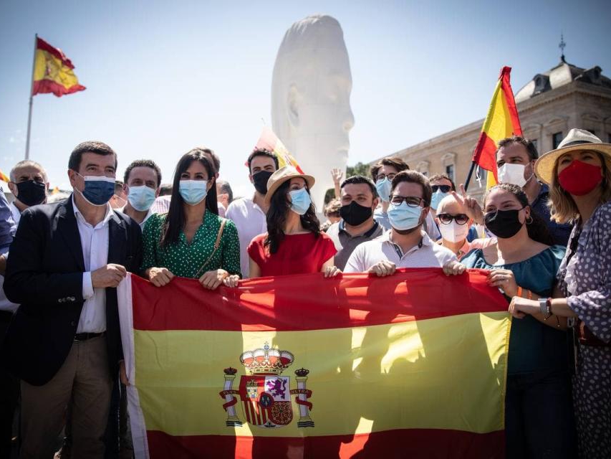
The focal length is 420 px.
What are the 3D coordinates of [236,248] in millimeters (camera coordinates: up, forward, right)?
(-146, 3238, -537)

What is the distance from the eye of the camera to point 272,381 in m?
2.86

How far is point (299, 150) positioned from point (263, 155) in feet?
25.0

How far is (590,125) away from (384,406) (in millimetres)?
38801

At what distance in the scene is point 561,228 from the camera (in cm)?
331

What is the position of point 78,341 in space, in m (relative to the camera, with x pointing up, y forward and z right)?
(-0.73, 2.70, -1.48)

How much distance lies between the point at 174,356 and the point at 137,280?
1.95ft

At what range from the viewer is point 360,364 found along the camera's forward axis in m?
2.92

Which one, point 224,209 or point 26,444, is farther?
point 224,209

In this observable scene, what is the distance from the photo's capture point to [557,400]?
99.8 inches

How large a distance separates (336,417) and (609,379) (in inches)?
62.3

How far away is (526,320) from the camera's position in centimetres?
277

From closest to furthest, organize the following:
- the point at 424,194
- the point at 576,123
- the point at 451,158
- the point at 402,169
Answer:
the point at 424,194
the point at 402,169
the point at 576,123
the point at 451,158

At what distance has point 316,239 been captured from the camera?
3388 mm

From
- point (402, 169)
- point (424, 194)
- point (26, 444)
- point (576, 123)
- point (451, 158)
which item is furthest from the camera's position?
point (451, 158)

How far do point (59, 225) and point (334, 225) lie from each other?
9.07ft

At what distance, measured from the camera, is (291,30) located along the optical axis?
12.3m

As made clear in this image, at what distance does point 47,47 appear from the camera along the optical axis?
13958 mm

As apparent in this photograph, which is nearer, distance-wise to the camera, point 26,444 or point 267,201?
point 26,444

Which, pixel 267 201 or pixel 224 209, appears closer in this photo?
pixel 267 201

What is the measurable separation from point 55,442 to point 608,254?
137 inches

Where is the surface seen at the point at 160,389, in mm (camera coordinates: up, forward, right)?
(-1108, 2903, -1012)

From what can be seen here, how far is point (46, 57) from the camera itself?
14.1m
